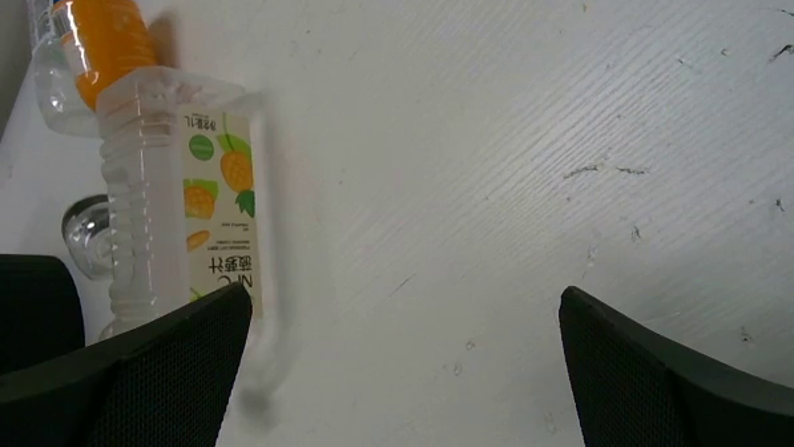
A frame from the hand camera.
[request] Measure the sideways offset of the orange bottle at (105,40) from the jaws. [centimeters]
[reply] 24.2 cm left
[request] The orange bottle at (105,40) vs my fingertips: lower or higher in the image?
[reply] higher
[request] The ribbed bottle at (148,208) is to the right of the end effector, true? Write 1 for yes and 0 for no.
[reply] 0
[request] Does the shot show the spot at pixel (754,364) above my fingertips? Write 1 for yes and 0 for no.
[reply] 0
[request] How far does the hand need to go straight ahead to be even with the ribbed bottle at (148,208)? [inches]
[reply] 5.0 in
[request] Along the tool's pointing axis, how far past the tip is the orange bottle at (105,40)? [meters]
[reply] 0.286 m
